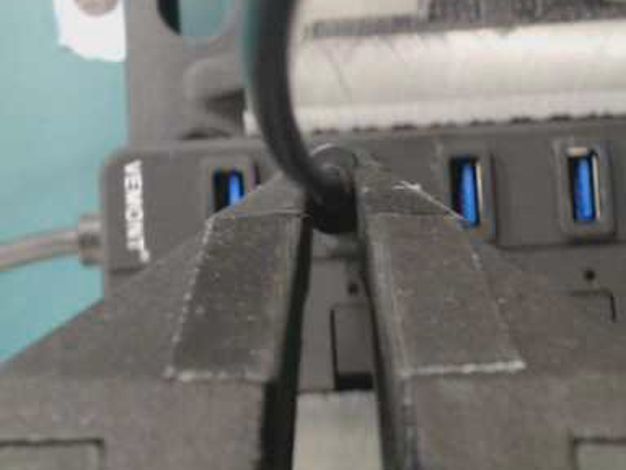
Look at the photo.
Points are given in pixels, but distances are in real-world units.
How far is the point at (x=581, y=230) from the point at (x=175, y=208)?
About 7.1 cm
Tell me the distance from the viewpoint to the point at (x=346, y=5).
About 21.8 cm
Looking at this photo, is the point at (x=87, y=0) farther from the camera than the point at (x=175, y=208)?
Yes
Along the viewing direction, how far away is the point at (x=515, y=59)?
About 19.0 cm
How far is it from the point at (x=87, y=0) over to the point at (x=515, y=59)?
About 11.1 cm
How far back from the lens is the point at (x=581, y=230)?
About 18.4 cm
